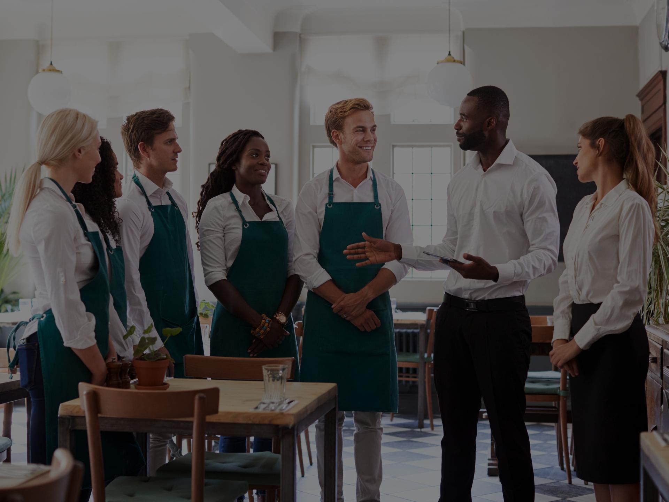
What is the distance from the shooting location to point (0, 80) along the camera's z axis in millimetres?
7613

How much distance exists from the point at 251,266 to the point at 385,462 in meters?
2.16

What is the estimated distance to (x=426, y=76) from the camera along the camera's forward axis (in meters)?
7.16

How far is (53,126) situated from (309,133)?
202 inches

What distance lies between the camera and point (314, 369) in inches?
117

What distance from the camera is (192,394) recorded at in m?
1.85

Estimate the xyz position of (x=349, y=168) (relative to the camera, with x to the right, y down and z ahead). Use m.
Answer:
(0.07, -0.36, 3.05)

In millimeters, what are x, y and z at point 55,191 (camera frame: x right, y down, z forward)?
(-906, -192, 2273)

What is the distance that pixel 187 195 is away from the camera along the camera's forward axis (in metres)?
7.45

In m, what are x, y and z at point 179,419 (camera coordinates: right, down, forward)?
(-0.42, 0.46, 1.91)

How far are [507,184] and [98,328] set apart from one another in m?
1.51

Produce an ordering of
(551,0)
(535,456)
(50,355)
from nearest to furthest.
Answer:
(50,355)
(535,456)
(551,0)

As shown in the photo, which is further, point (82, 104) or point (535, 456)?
point (82, 104)

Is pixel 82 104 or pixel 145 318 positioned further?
pixel 82 104

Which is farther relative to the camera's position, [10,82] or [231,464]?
[10,82]

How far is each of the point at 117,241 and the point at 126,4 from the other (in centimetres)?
546

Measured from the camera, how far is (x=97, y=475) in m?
1.92

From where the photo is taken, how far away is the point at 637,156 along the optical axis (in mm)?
2410

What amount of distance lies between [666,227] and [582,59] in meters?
3.79

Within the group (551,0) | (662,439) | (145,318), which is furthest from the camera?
(551,0)

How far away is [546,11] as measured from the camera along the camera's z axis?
6828 millimetres

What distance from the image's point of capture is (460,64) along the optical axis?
5.85 meters

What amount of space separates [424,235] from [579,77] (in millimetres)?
2173
